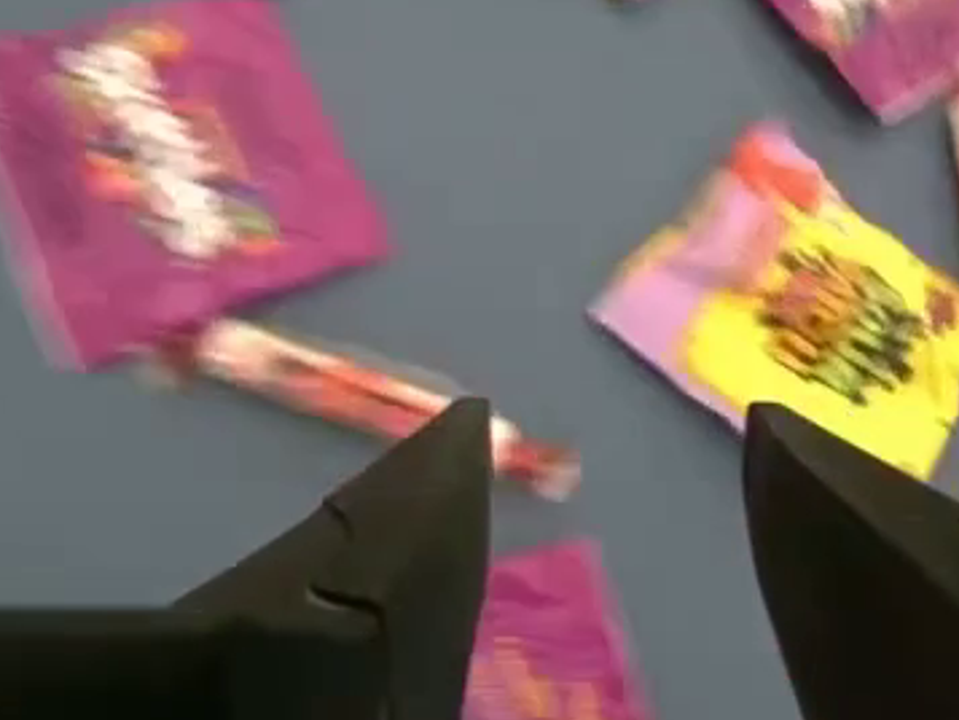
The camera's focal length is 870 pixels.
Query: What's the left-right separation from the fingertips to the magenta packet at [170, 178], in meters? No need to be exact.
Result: left 0.09 m
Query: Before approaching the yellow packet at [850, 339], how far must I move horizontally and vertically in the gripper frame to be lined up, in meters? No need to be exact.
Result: right 0.06 m, down 0.03 m
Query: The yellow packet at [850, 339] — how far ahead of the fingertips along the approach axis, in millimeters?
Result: approximately 96 mm
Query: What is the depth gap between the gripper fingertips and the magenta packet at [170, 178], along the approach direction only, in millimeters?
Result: approximately 92 mm
